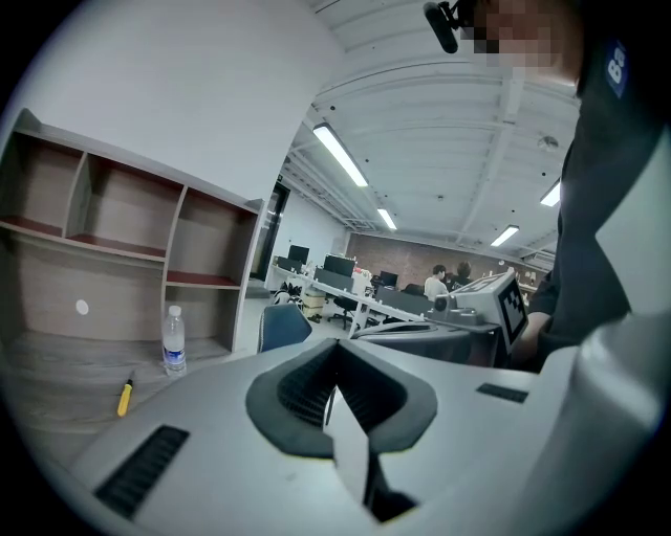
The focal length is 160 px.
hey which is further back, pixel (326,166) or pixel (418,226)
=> pixel (418,226)
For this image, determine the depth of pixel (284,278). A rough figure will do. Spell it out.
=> three hundred eighty-four centimetres
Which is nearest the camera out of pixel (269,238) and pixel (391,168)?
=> pixel (391,168)
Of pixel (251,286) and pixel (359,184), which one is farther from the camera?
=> pixel (251,286)
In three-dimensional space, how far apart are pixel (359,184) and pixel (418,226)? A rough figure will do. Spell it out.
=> two hundred fifty-eight centimetres
